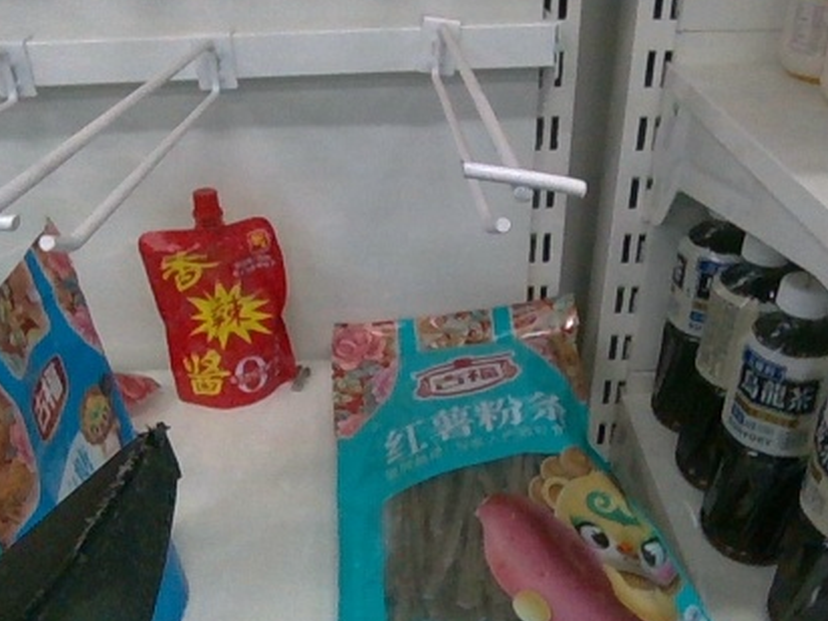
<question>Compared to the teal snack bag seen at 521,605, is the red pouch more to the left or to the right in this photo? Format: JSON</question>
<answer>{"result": "left"}</answer>
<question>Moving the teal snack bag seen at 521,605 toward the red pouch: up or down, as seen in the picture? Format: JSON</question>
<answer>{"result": "up"}</answer>
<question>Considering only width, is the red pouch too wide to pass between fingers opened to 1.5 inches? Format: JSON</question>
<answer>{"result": true}</answer>
